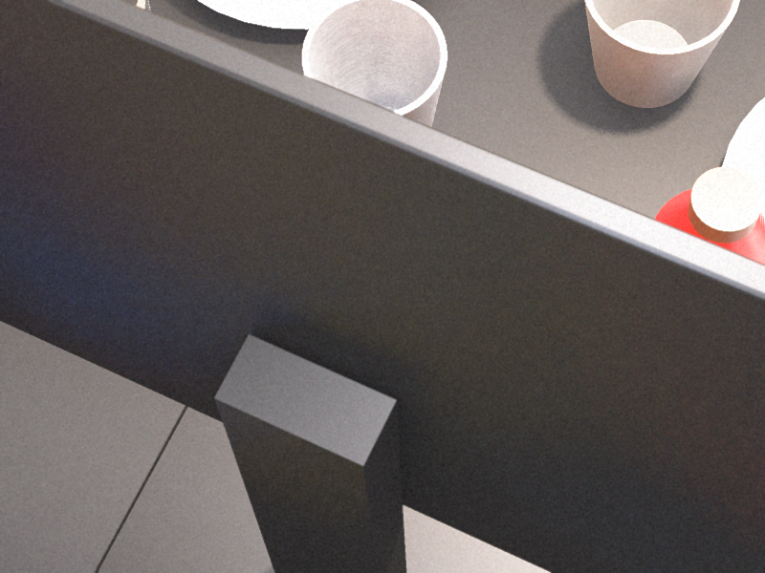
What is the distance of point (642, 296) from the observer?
43.8cm

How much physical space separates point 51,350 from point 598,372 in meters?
0.469

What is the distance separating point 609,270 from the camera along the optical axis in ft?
1.423

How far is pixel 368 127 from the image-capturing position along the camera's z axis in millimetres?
427

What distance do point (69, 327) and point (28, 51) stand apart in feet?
0.817

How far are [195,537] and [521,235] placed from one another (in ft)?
1.498

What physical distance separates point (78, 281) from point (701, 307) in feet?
0.947

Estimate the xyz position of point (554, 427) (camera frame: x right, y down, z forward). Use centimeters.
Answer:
(5.3, 4.3, 55.4)

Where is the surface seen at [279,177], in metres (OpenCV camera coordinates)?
(-0.027, -0.029, 0.477)

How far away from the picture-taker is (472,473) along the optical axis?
0.637 metres

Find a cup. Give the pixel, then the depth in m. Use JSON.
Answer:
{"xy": [659, 29], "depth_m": 0.965}

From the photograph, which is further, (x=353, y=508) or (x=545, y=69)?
(x=545, y=69)

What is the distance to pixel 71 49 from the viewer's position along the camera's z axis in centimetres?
46.5

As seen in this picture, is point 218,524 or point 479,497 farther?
point 218,524

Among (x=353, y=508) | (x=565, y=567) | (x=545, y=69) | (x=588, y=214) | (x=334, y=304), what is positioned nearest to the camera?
(x=588, y=214)

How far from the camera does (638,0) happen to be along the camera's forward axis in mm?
953

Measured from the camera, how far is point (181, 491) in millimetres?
867

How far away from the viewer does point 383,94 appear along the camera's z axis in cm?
94.2
